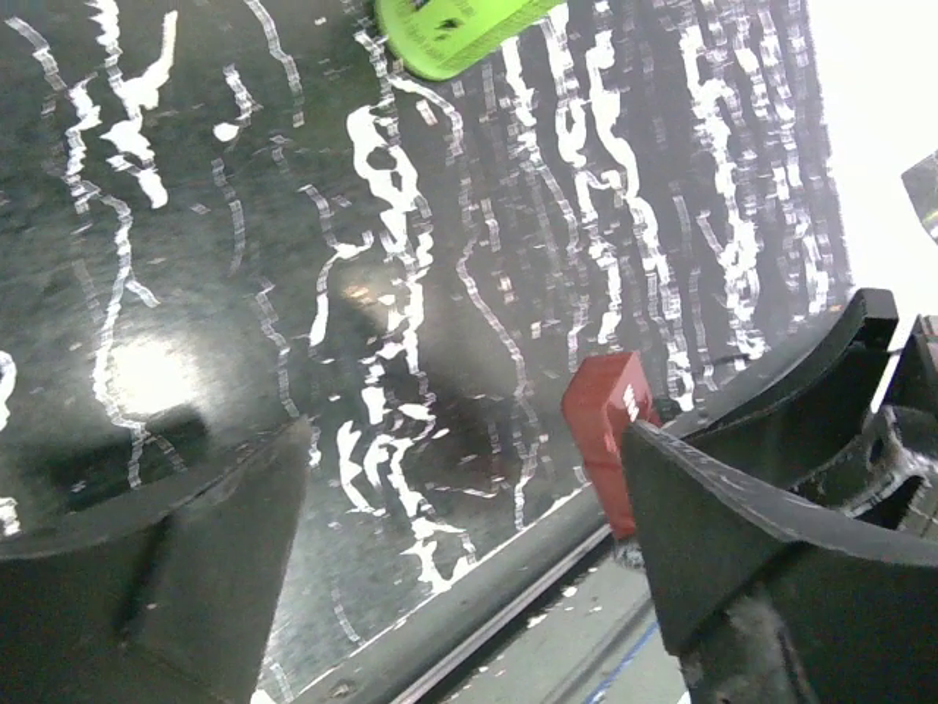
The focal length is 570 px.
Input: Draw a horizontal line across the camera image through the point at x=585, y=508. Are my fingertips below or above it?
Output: In the camera image, the fingertips are above the point at x=585, y=508.
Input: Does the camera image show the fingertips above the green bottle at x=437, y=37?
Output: No.
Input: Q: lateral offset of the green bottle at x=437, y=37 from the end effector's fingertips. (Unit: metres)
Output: For the green bottle at x=437, y=37: 0.012m left.
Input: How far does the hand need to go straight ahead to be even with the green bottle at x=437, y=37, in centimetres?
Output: About 15.9cm, forward only.
